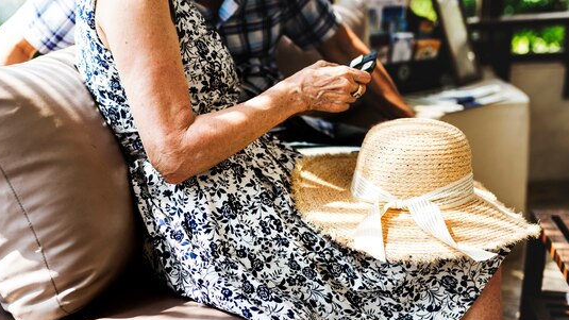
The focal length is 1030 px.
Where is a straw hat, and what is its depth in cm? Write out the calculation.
Location: (406, 197)
Opposite edges: (294, 175), (538, 229)
Size in the image = sqrt((538 - 294)**2 + (229 - 175)**2) = 250 px
True size ~ 40.0 cm
Distance = focal length * true size / size in the image = 1030 * 40.0 / 250 = 164.8 cm
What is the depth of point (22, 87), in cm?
153.9
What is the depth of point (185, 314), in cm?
157.9
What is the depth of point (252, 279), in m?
1.60
